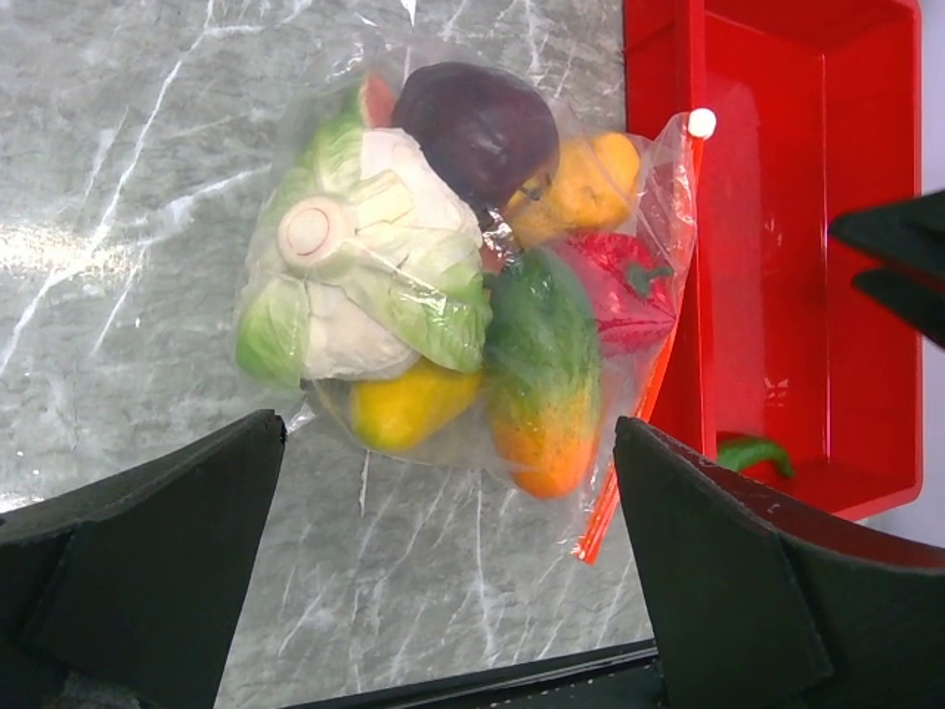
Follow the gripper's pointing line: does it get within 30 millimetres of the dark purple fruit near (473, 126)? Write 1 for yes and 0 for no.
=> 1
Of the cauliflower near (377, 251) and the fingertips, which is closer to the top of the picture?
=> the cauliflower near (377, 251)
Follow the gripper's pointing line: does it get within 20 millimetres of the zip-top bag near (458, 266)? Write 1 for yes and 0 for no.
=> 0
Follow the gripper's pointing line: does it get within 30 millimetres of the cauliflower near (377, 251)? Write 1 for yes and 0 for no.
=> 0
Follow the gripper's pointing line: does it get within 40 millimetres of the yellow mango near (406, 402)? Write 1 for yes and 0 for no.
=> 0
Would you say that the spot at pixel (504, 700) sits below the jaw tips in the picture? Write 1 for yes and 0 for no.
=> 1
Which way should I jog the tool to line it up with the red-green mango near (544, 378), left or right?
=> right
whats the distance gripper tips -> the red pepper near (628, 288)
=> 185 millimetres
